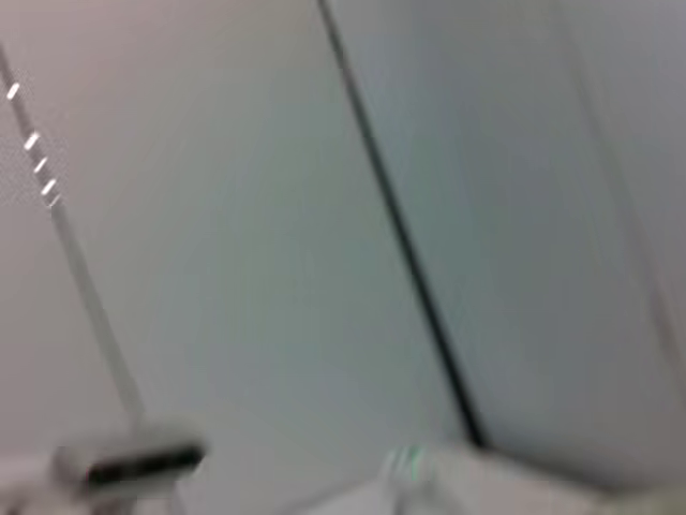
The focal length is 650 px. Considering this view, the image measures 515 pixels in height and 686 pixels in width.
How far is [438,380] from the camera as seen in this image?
92.7 centimetres

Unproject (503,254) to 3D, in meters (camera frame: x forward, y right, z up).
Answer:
(0.713, 0.167, 0.005)

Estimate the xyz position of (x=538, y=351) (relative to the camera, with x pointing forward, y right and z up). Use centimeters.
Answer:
(72.1, 20.7, -10.2)

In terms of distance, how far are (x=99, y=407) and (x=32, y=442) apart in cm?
7.6

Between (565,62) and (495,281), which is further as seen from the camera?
(495,281)

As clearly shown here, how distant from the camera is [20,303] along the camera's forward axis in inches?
28.83

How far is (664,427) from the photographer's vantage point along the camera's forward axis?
0.584 meters

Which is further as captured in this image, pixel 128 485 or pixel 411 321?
pixel 411 321

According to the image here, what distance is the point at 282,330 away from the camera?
2.778 feet

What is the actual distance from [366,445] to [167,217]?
0.399 meters

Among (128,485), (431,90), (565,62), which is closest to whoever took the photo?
(128,485)

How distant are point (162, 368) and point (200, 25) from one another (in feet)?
1.418

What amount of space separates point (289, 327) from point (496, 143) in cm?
36.4

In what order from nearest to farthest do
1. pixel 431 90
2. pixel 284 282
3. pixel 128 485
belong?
pixel 128 485 → pixel 431 90 → pixel 284 282

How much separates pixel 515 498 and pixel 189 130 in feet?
1.883

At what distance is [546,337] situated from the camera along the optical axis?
697 millimetres

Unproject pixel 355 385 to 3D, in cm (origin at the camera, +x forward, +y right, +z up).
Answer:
(88.0, 0.6, -17.1)

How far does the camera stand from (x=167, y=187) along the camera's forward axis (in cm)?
80.2

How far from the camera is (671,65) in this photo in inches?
17.57

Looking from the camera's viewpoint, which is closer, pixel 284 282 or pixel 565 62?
pixel 565 62

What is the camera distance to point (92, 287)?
0.765m

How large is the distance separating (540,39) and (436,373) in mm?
515

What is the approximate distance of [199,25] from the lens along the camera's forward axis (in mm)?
829
